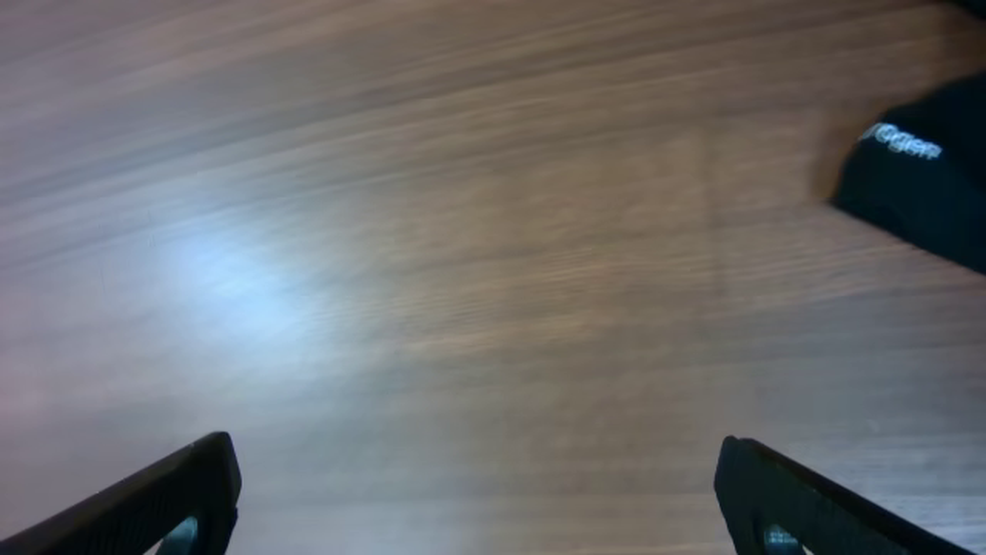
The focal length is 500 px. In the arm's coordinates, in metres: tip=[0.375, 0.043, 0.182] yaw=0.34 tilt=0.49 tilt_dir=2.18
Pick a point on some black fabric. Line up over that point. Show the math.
Black fabric: pixel (912, 187)
Where the gripper would land: (537, 352)
Gap right in the picture: about 0.181 m
Gap up in the picture: about 0.085 m
Picture right, in the arm's axes = (cos(yaw), sin(yaw)) = (cos(0.34), sin(0.34)) = (0.943, 0.333)
Picture up, in the arm's axes = (-sin(yaw), cos(yaw)) = (-0.333, 0.943)
Move = gap right * picture right + gap up * picture up = 0.181 * (0.943, 0.333) + 0.085 * (-0.333, 0.943) = (0.142, 0.140) m
Target = tip + move = (0.375, 0.043) + (0.142, 0.140) = (0.517, 0.183) m
Distance to move = sqrt(0.142^2 + 0.140^2) = 0.199 m
Lined up to begin with (within 0.02 m)? 0.199 >= 0.02, so no
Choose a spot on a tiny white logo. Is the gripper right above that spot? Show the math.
Tiny white logo: pixel (902, 141)
Where the gripper would land: (537, 352)
Gap right in the picture: about 0.174 m
Gap up in the picture: about 0.106 m
Picture right, in the arm's axes = (cos(yaw), sin(yaw)) = (cos(0.34), sin(0.34)) = (0.943, 0.333)
Picture up, in the arm's axes = (-sin(yaw), cos(yaw)) = (-0.333, 0.943)
Move = gap right * picture right + gap up * picture up = 0.174 * (0.943, 0.333) + 0.106 * (-0.333, 0.943) = (0.129, 0.158) m
Target = tip + move = (0.375, 0.043) + (0.129, 0.158) = (0.504, 0.201) m
Distance to move = sqrt(0.129^2 + 0.158^2) = 0.204 m
Lined up (within 0.02 m)? 0.204 >= 0.02, so no
